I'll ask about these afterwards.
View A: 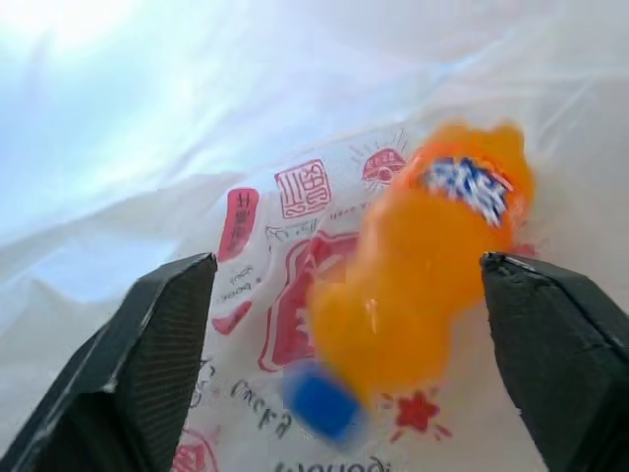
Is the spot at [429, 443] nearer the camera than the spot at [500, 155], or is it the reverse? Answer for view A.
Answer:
the spot at [429, 443]
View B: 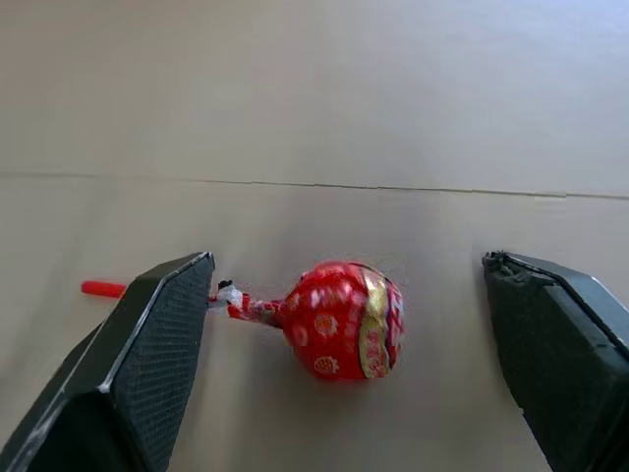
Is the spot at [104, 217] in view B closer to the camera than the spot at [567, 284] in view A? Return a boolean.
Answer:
false
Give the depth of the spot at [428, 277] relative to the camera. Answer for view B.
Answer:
10.4 centimeters
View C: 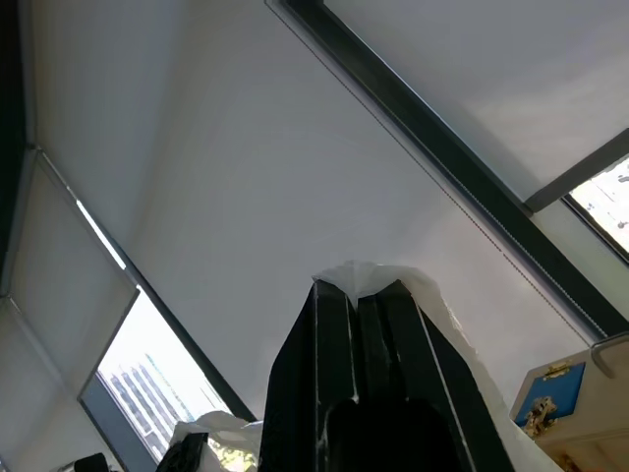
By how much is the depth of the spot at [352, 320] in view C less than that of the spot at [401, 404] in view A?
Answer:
5.6 centimeters
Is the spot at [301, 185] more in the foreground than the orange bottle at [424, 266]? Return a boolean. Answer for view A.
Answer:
false
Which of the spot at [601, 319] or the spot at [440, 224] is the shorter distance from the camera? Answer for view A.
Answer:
the spot at [601, 319]
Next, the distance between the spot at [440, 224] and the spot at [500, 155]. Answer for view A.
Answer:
4.5 centimeters
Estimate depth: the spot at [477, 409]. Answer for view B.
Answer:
8.5 centimeters
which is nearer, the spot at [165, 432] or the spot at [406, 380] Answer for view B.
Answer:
the spot at [165, 432]
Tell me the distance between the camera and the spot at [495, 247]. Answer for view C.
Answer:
77.8 centimeters
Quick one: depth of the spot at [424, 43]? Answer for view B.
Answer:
15.9 centimeters
